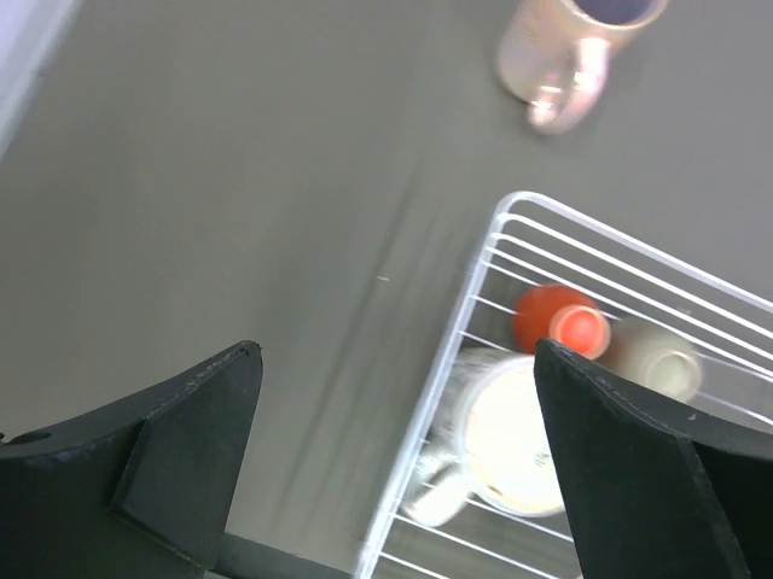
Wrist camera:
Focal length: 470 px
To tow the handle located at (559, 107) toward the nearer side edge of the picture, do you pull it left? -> no
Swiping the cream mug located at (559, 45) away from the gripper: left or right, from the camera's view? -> right
